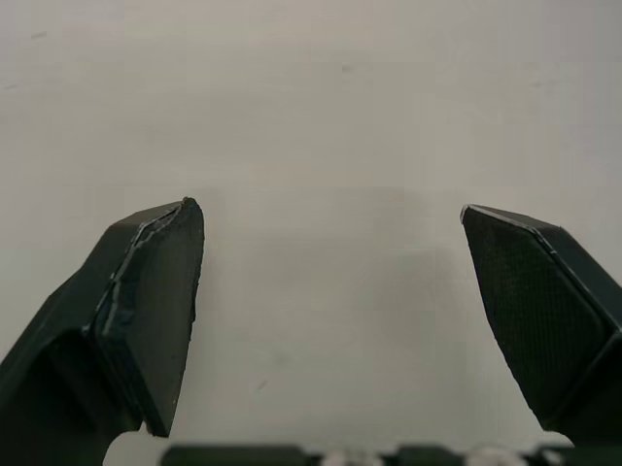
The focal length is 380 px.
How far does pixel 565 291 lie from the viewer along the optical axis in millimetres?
62

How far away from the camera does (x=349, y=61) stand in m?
0.143

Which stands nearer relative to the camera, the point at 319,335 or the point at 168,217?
the point at 168,217

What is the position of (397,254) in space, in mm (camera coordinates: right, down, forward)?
(25, 7, 110)

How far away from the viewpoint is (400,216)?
11.5 cm

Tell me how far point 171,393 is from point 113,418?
1.1 centimetres

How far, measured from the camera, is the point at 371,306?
0.106 m

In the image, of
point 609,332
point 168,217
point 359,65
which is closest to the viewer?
point 609,332

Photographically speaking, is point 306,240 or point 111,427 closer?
point 111,427

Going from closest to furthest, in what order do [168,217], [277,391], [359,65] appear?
1. [168,217]
2. [277,391]
3. [359,65]

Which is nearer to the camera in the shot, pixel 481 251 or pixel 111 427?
pixel 111 427

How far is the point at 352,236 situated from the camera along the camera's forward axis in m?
0.115

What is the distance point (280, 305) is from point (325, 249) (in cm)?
2.1

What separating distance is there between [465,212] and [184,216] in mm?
68

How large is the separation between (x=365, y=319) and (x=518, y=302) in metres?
0.041

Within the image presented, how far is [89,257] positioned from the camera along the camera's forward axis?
0.063m

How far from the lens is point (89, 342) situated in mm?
54

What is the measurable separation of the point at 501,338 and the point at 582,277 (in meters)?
0.025

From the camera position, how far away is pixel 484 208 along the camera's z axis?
0.307 ft

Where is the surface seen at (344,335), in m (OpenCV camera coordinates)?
(0.009, 0.029, 0.104)

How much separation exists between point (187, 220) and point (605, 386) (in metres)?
0.083

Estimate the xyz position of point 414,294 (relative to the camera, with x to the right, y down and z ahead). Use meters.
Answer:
(0.028, 0.018, 0.103)

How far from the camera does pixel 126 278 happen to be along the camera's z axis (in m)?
0.061
